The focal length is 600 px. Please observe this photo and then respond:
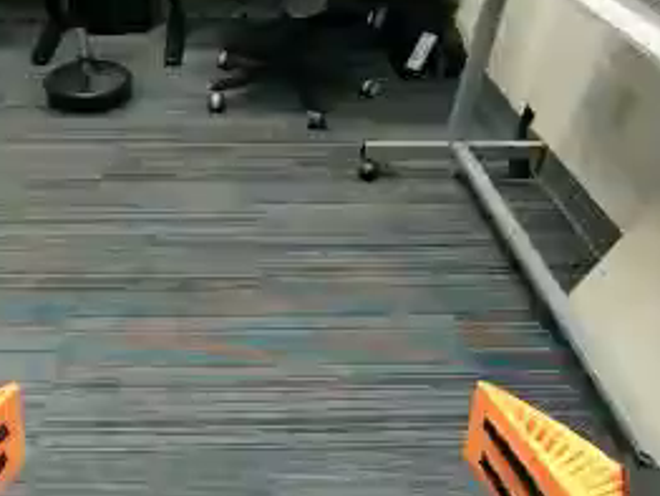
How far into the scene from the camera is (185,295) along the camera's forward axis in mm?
1403

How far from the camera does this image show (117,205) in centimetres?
164.6

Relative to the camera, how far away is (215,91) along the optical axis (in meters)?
2.136

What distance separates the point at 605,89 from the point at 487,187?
37.8 centimetres

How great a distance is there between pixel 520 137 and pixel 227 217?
1.027m

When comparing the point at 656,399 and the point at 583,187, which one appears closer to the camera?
the point at 656,399

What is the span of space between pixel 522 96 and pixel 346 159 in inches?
24.57

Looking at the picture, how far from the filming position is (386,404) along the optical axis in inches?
48.60

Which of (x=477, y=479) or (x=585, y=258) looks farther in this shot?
(x=585, y=258)

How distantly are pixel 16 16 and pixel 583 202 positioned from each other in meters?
2.567

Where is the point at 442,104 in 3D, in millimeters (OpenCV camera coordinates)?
(401, -538, 2359)

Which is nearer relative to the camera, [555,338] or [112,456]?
[112,456]

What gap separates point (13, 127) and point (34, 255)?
733mm

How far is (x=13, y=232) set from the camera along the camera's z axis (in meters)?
1.497

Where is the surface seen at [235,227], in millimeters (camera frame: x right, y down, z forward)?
(-264, -58, 1626)

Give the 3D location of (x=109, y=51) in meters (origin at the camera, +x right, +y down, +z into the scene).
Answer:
(-0.947, -0.848, 2.471)

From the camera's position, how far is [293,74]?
7.750 ft

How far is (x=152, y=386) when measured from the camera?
1185mm

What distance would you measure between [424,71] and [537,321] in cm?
141.2

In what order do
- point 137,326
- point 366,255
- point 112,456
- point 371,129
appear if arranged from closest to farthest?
1. point 112,456
2. point 137,326
3. point 366,255
4. point 371,129

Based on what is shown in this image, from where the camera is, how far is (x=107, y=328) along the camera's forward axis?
1289 mm

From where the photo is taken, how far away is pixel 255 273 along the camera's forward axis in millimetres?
1490

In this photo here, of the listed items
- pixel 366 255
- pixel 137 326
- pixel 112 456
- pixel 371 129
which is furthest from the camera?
pixel 371 129
